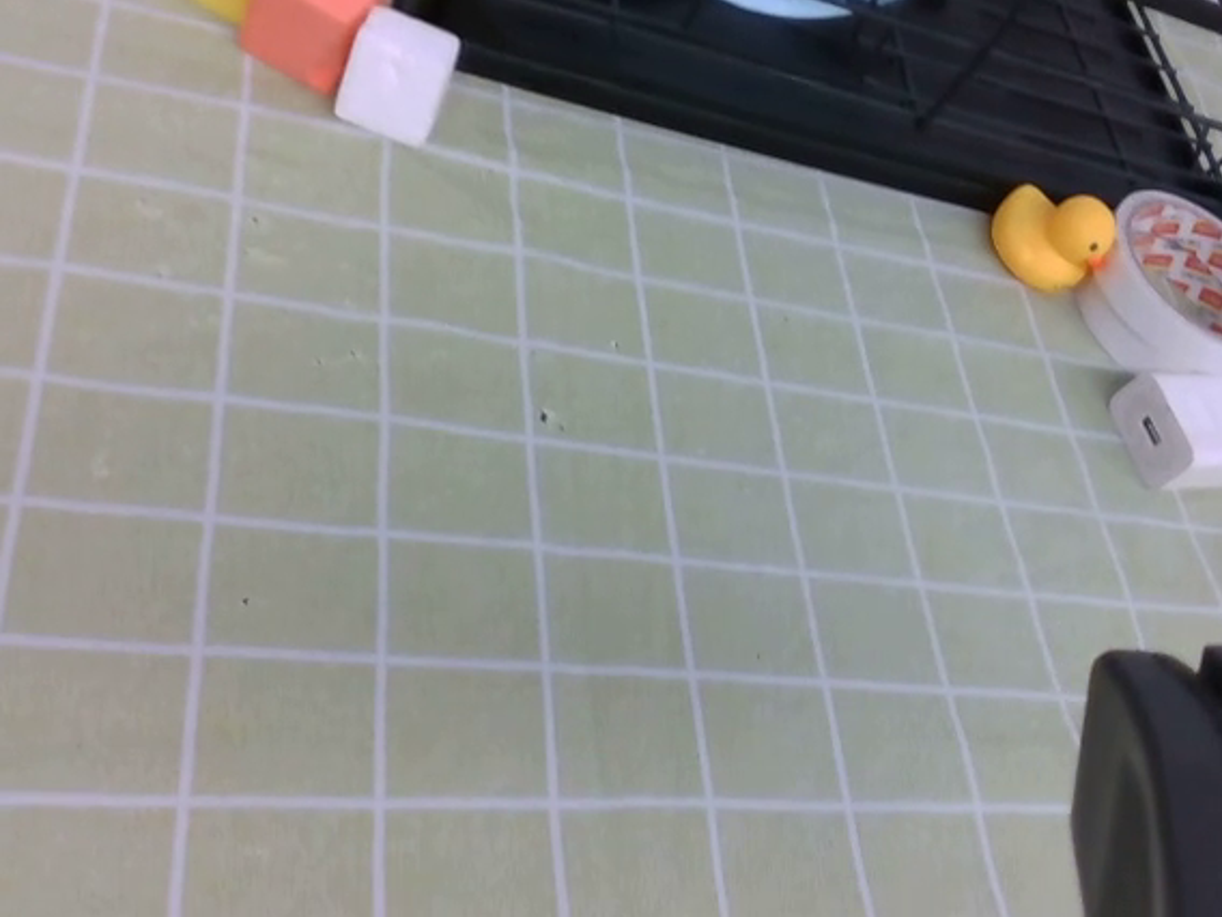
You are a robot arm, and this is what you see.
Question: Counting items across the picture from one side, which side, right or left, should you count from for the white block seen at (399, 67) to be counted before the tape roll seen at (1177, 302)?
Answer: left

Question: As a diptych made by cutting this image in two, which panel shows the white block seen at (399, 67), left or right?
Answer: left

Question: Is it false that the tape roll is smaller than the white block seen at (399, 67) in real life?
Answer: yes

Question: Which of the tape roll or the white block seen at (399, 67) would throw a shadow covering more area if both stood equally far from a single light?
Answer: the tape roll

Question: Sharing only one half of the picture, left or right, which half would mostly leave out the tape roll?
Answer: left

